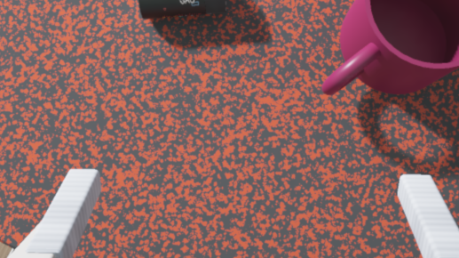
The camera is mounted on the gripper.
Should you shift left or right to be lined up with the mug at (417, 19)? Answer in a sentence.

To reach the mug at (417, 19), the hand has to go right.

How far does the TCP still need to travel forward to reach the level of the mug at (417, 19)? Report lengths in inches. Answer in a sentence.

Only counting the approach direction, the mug at (417, 19) is forward of the fingertip plane by 9.7 inches.

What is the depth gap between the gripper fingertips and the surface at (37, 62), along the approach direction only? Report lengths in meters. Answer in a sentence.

The approach-axis offset between the TCP and the surface at (37, 62) is 0.221 meters.

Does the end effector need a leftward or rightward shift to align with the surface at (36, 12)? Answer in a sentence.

With respect to the fingers, the surface at (36, 12) is located on the left.

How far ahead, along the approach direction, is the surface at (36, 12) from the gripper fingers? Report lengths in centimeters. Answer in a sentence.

Measured along the approach axis, the fingertips are short of the surface at (36, 12) by 24.5 centimeters.

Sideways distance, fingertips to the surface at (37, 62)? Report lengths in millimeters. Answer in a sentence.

To line the gripper up with the surface at (37, 62), it needs to move 157 millimeters left.

